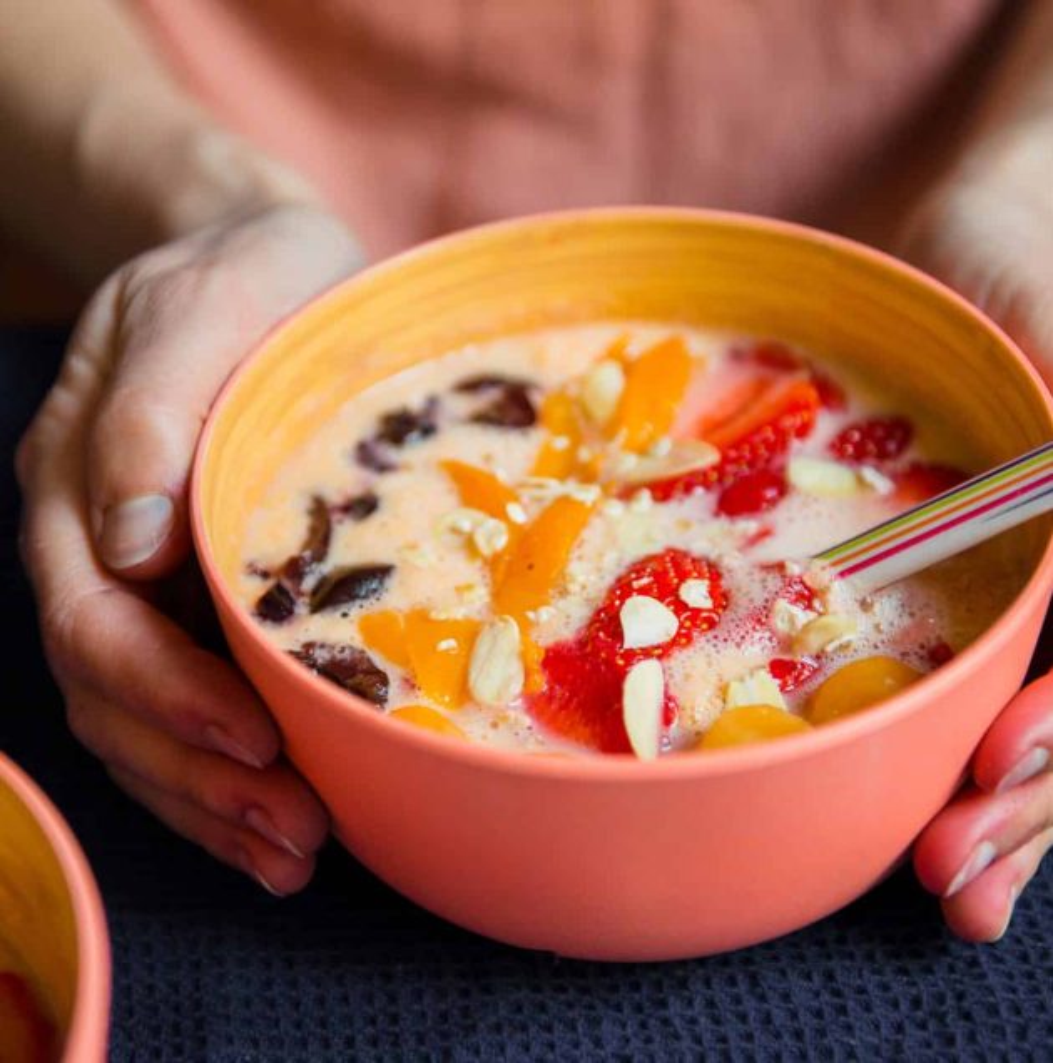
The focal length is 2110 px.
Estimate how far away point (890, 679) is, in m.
0.313
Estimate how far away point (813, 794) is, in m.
0.281
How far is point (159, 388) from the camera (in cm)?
35.4
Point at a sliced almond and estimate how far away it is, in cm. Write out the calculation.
Position in the image: (669, 462)
Opposite edges: (615, 477), (717, 450)
Size in the image = √((717 − 615)² + (477 − 450)²) = 106 px
Actual size ≈ 1.8 cm
Distance = focal length × actual size / size in the image = 2110 × 1.8 / 106 = 35.8 cm
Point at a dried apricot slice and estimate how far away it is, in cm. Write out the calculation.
Position in the image: (858, 687)
Opposite edges: (804, 711), (915, 669)
Size in the image = √((915 − 804)² + (711 − 669)²) = 119 px
Actual size ≈ 1.8 cm
Distance = focal length × actual size / size in the image = 2110 × 1.8 / 119 = 31.9 cm
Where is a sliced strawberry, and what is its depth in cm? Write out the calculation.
Position in the image: (749, 437)
Opposite edges: (657, 500), (816, 391)
Size in the image = √((816 − 657)² + (500 − 391)²) = 193 px
Actual size ≈ 3.4 cm
Distance = focal length × actual size / size in the image = 2110 × 3.4 / 193 = 37.2 cm
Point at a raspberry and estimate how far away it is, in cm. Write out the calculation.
Position in the image: (873, 440)
Opposite edges: (829, 448), (913, 430)
Size in the image = √((913 − 829)² + (448 − 430)²) = 86 px
Actual size ≈ 1.5 cm
Distance = focal length × actual size / size in the image = 2110 × 1.5 / 86 = 36.8 cm
